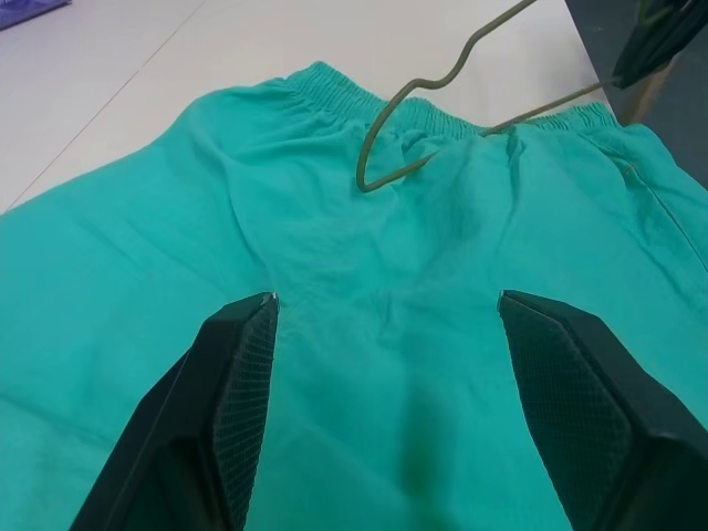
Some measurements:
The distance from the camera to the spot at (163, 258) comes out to 20.5 cm.
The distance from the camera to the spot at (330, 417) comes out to 14.8 cm.
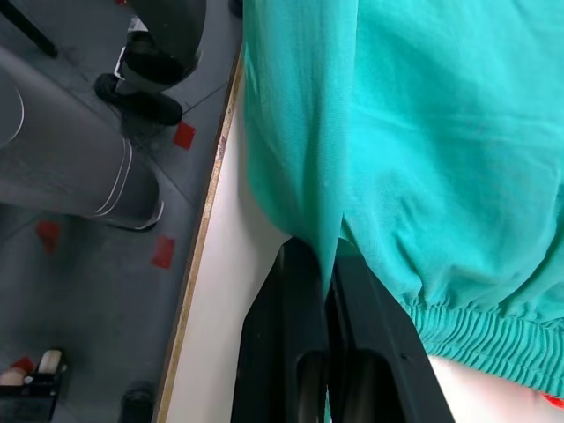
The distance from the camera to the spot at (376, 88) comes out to 10.6 cm.
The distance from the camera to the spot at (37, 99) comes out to 20.3 cm.
